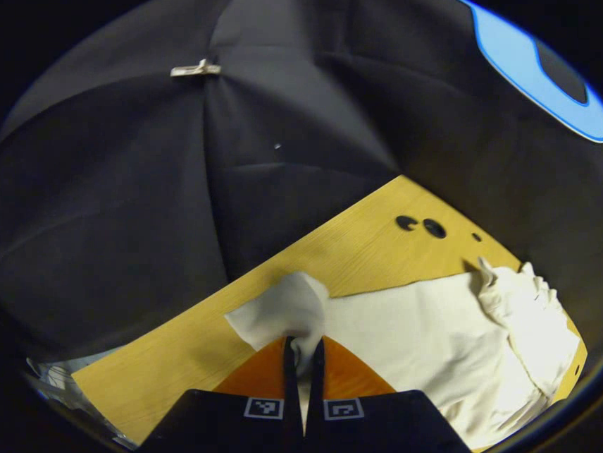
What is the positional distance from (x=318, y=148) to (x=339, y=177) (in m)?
0.091

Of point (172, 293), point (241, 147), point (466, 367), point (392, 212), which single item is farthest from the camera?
point (172, 293)

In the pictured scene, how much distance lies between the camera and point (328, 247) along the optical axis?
1.004 ft

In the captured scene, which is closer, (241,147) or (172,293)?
(241,147)

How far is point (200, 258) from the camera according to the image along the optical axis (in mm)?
590

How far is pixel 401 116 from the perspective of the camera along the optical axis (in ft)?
1.150

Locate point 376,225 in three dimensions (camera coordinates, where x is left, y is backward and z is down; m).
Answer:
(-0.119, -0.345, -0.003)

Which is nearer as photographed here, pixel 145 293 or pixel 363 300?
pixel 363 300

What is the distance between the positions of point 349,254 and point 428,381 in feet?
0.707

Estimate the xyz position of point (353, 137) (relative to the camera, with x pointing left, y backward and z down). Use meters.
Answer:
(-0.110, -0.444, -0.218)

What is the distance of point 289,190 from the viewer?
1.757ft

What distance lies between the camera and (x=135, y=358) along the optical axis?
15.8 cm

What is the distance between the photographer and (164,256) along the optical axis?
0.503 meters

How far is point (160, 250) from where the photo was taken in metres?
0.487

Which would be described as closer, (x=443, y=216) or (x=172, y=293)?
(x=443, y=216)

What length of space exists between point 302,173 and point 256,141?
135 millimetres

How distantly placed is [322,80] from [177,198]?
430 mm

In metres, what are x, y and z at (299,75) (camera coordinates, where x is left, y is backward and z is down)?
(0.008, -0.369, -0.358)

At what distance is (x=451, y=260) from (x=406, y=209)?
0.450 ft

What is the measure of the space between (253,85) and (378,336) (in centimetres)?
53.6

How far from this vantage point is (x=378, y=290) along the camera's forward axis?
0.258m

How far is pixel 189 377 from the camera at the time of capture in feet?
0.523

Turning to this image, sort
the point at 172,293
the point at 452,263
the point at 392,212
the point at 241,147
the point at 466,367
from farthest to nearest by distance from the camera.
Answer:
the point at 172,293
the point at 241,147
the point at 392,212
the point at 452,263
the point at 466,367
